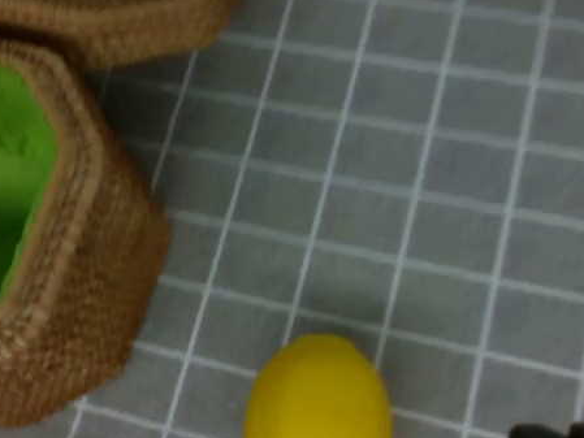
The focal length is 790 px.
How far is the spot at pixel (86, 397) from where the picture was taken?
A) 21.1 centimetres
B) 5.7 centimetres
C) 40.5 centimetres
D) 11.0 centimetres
C

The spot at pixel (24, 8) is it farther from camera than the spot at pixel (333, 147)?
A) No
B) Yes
A

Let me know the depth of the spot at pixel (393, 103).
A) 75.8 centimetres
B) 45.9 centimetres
B

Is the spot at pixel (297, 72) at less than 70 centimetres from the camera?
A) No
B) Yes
B

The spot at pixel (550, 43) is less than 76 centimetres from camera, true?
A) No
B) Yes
B

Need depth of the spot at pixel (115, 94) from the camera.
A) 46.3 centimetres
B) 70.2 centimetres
A

